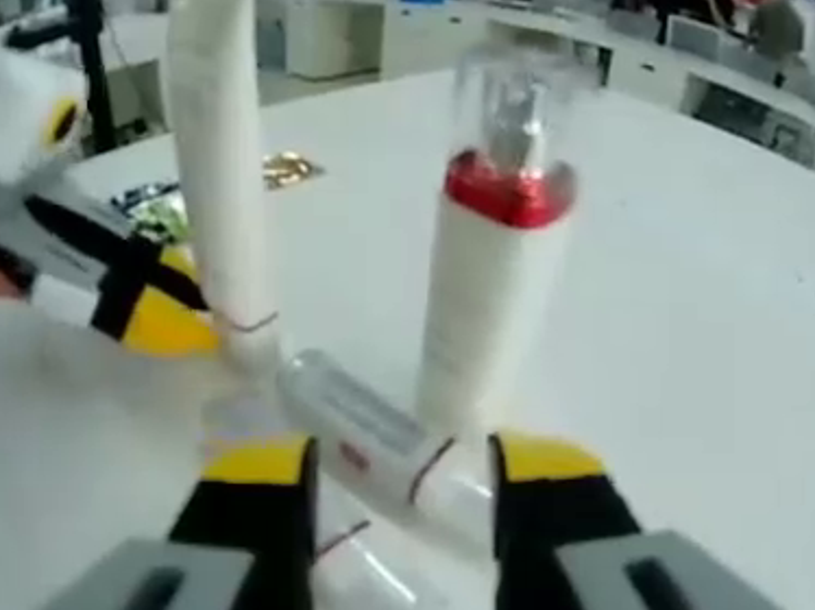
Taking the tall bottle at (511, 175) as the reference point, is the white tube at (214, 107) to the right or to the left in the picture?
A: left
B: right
A
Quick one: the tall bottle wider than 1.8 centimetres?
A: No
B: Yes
B
